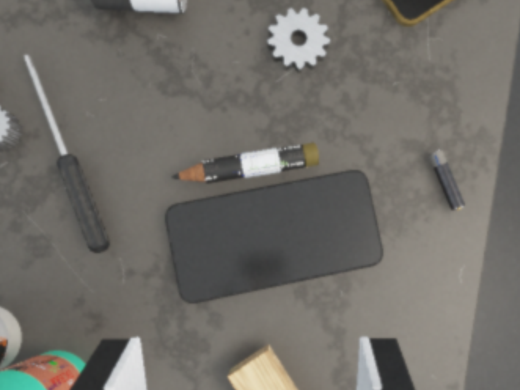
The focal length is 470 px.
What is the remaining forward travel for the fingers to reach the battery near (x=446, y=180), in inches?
around 9.1 in
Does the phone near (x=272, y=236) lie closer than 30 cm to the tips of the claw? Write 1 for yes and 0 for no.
1
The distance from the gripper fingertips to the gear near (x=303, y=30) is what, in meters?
around 0.286 m
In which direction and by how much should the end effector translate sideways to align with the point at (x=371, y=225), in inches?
right: 2.7 in
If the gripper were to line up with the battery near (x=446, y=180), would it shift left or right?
right
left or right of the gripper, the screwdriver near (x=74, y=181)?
left
